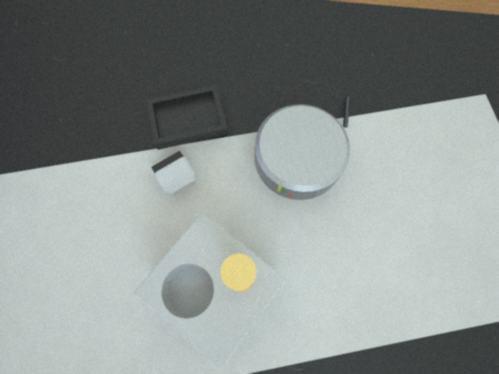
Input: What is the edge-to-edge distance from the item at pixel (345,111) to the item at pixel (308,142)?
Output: approximately 1.6 centimeters
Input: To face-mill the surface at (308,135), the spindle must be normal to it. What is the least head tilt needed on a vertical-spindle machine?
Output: approximately 0°
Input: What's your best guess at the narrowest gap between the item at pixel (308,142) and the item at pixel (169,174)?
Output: approximately 5.7 centimeters
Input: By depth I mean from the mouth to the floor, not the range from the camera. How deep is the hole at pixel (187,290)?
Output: approximately 2.0 centimeters
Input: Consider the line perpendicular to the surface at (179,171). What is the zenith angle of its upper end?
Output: approximately 0°
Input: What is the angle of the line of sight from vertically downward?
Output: approximately 18°
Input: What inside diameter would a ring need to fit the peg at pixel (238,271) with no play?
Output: approximately 1.7 centimeters
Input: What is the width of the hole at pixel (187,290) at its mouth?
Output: approximately 3.5 centimeters
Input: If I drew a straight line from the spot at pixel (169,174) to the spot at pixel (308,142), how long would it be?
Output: approximately 13.0 centimeters
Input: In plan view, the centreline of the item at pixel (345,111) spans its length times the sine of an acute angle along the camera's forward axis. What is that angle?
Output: approximately 81°
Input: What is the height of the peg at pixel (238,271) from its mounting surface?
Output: approximately 6.9 centimeters
